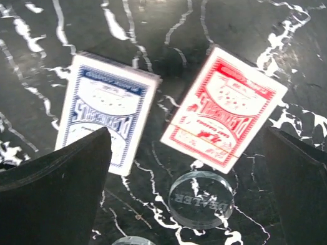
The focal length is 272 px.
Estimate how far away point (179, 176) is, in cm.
25.9
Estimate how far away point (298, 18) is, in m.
0.209
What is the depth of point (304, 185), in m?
0.098
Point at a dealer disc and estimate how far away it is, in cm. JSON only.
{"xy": [200, 198], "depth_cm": 25.9}
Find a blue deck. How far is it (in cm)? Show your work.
Location: (103, 110)
Endpoints: (64, 101), (144, 127)
Apparent span = sqrt((144 - 64)^2 + (127 - 101)^2) = 84 px
Real span ≈ 6.7 cm
Depth = focal length * real span / apparent span = 272 * 6.7 / 84 = 21.7 cm
